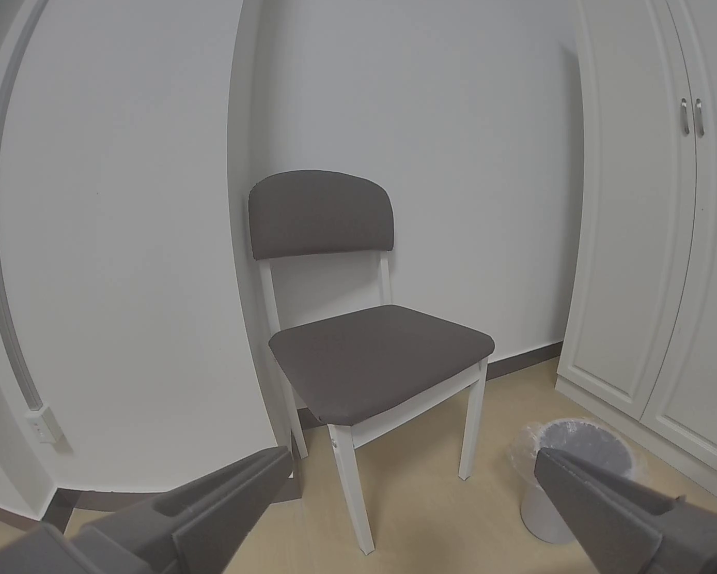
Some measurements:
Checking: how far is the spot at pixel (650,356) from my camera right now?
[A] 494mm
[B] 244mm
A
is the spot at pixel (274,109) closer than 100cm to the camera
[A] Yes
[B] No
A
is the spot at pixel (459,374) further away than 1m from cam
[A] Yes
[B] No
B
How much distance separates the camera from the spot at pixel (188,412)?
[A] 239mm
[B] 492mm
B
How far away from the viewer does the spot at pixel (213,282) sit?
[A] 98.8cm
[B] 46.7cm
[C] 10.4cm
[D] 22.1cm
B
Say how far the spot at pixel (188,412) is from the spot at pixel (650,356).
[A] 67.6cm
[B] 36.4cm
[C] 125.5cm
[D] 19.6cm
C
